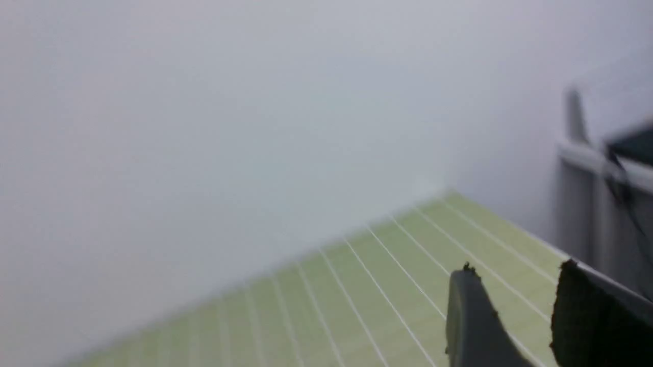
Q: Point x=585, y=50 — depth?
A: About 73.8 cm from the camera.
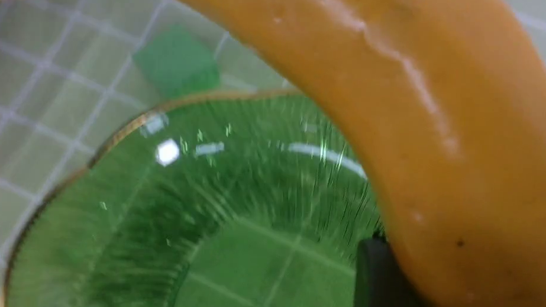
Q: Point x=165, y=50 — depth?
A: About 32.3 cm from the camera.
